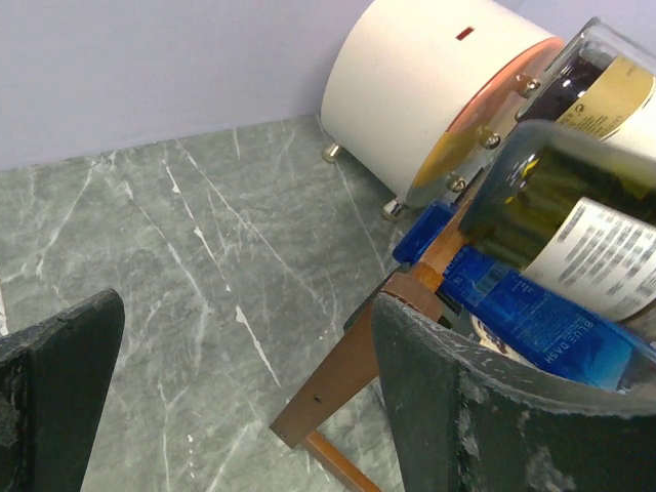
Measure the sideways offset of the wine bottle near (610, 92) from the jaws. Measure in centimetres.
right: 24.4
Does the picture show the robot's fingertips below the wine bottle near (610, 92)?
yes
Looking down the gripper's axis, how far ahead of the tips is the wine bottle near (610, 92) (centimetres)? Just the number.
19.6
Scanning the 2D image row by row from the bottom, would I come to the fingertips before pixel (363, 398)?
no
